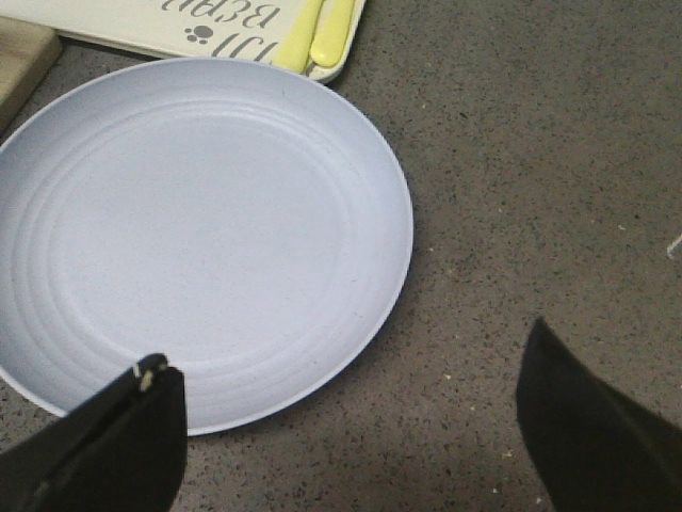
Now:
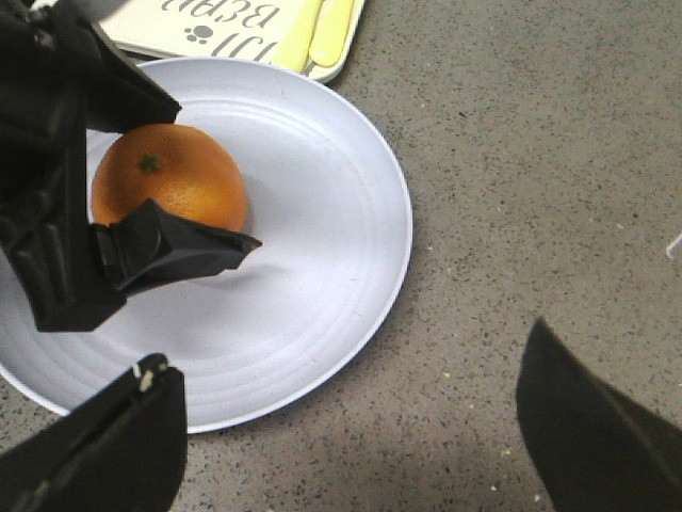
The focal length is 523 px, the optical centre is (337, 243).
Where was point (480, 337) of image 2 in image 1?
[481, 339]
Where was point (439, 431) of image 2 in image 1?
[440, 433]
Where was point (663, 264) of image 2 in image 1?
[665, 265]
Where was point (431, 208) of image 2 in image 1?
[432, 209]
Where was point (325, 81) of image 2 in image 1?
[326, 82]
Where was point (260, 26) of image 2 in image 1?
[260, 26]
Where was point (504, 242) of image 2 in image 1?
[505, 243]
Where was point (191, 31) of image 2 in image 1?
[191, 31]
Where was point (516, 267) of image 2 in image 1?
[517, 268]
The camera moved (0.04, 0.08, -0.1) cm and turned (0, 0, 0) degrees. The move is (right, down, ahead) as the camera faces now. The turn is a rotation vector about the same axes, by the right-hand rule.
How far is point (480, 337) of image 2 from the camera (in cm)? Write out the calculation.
Match in image 1: (481, 339)
Lens distortion: small
Without the rotation = (481, 339) rotated by (0, 0, 0) degrees = (481, 339)
Shift in y = 339 - 337 = 2 px, too small to triangulate
Depth: about 28.0 cm
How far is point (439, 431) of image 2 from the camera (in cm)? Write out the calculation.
Match in image 1: (440, 433)
Lens distortion: small
Without the rotation = (440, 433) rotated by (0, 0, 0) degrees = (440, 433)
Shift in y = 433 - 431 = 2 px, too small to triangulate
Depth: about 25.3 cm
